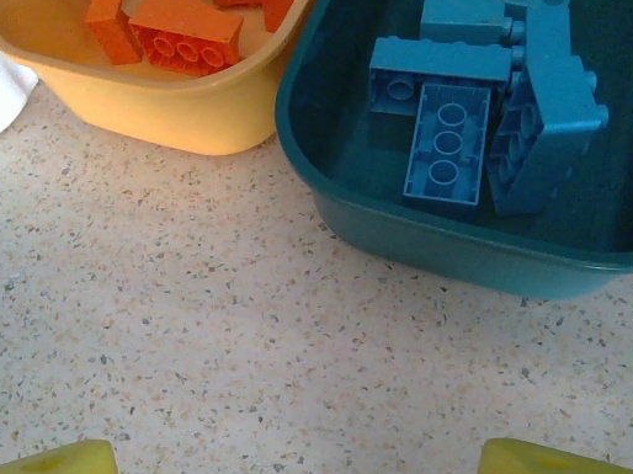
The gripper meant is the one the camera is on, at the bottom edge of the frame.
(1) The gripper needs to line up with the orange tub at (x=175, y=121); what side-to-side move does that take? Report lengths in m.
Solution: Left: 0.054 m
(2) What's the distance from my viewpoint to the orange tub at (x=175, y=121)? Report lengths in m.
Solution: 0.219 m
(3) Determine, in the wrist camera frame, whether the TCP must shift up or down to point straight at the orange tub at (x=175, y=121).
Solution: Up
